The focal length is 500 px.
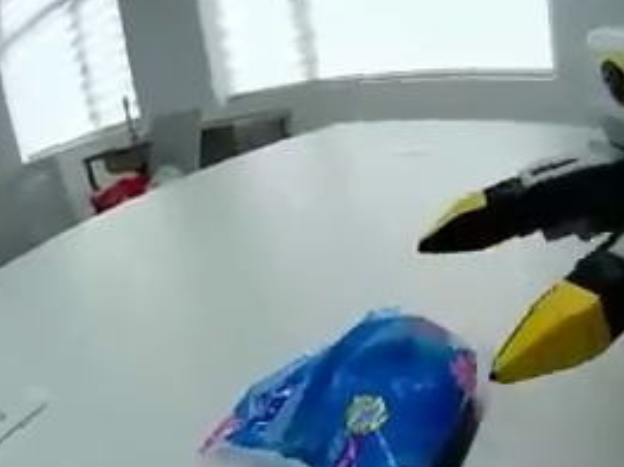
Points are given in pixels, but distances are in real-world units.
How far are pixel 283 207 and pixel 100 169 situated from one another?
8.019 ft

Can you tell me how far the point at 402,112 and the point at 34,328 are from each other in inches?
76.75

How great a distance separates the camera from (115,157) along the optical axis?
270.9 centimetres

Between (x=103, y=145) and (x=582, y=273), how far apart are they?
350.3 cm

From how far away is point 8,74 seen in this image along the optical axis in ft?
12.082

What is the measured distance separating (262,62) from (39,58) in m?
2.132

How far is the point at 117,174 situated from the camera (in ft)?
9.106

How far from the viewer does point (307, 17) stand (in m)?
2.325

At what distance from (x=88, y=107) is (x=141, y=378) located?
345.4cm

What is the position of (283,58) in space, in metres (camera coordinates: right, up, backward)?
(-0.154, 0.913, -2.474)

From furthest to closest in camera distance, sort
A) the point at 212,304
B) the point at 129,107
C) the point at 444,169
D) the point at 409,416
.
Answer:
the point at 129,107 > the point at 444,169 > the point at 212,304 > the point at 409,416

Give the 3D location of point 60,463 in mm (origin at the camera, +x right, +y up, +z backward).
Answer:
(-170, -138, -275)

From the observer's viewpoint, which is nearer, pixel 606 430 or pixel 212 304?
pixel 606 430

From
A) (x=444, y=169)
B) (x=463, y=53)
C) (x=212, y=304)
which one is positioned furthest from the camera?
(x=463, y=53)

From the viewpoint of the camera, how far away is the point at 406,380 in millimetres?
231

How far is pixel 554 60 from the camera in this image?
5.858ft

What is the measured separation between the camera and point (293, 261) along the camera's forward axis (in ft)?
1.756

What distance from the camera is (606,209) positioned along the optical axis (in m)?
0.227

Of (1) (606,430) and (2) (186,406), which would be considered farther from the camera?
(2) (186,406)

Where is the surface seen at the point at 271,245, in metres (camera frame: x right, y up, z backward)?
(-0.048, -0.014, -0.607)

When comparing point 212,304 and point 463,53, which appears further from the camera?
point 463,53

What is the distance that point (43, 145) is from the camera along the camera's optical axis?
3.735 meters

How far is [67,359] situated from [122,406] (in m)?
0.131
